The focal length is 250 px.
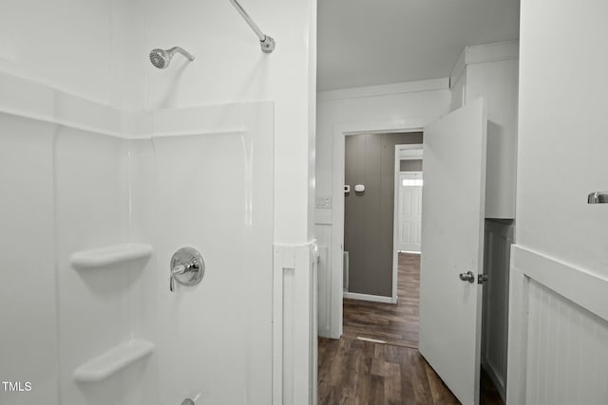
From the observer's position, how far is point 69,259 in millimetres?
945

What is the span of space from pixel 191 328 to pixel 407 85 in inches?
98.6

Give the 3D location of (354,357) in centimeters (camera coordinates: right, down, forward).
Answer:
(44, 135, 221)

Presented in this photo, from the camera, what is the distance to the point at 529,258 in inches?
32.5

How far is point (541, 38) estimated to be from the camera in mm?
774

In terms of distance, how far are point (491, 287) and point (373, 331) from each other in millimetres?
1204

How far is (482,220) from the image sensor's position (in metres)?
1.56

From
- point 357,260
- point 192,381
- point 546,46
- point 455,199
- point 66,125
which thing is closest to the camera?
point 546,46

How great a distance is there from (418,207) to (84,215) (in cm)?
652

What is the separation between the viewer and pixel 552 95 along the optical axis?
28.0 inches

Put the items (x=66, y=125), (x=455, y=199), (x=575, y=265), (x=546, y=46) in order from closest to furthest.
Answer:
(x=575, y=265) → (x=546, y=46) → (x=66, y=125) → (x=455, y=199)

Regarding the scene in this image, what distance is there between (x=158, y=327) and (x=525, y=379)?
1.42 meters

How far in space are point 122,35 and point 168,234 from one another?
929 mm

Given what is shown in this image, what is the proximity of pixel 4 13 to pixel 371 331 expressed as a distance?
3.14 metres

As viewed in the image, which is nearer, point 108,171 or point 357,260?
point 108,171

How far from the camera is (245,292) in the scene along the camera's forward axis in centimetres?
102

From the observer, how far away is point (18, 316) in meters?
0.80

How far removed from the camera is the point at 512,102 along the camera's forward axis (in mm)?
1756

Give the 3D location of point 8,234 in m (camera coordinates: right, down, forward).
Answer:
(-0.92, 0.10, 0.79)

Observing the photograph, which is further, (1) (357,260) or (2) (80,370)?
(1) (357,260)

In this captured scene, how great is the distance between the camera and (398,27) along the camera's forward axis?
1.61m

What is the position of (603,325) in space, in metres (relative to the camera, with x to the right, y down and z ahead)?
(0.64, 0.26, 0.54)
